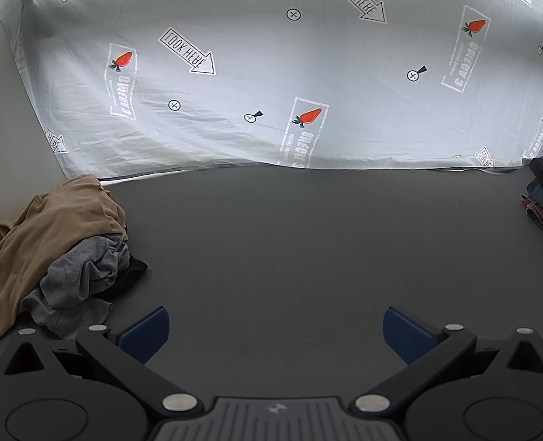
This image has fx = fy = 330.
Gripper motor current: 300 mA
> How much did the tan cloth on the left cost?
I can't tell what it cost from the photo.
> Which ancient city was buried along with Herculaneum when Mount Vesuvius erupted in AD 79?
Pompeii was buried in that eruption.
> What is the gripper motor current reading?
The gripper motor current is 300 mA.
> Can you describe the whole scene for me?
A dark, mostly bare flat surface fills the middle of the view, with a pale printed sheet hanging along its far side. Tan, grey and black cloth is piled at the left, and some dark items are partly visible at the right edge. Black gripper parts with blue pads show along the bottom.
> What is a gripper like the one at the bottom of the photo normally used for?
It is normally used for grasping and holding objects so they can be moved.
> camera to the grey garment at pixel column 84, row 275 distance pls
Answer in cm. Round it. Spell it out.
forty-four centimetres
